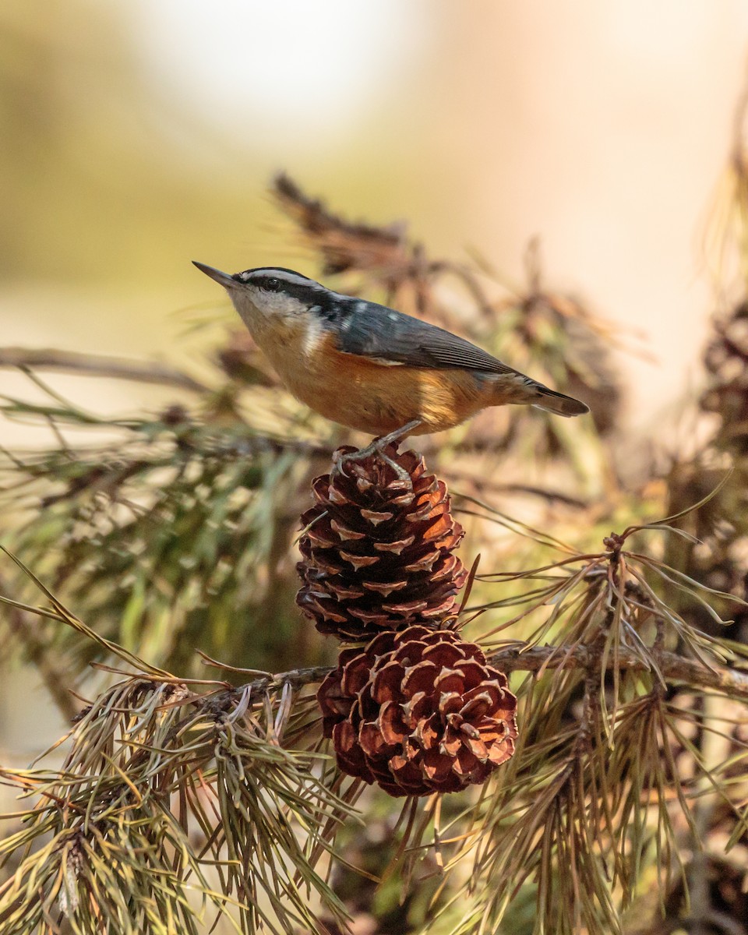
Tell me how far into the scene the nuthatch sits, measured from the camera. Tell me briefly.
41.0 centimeters from the camera.

Estimate the camera's range to the point at [538, 361]. Tell me briefly.
It's about 50.2 centimeters away.

Looking at this photo, is the point at [242, 409] or the point at [158, 648] farther from where the picture was taken? Tell me briefly.
The point at [242, 409] is the farther one.

Find the distance between the point at [29, 456] and the camera. Tell me briefly.
Its depth is about 40.5 centimeters.

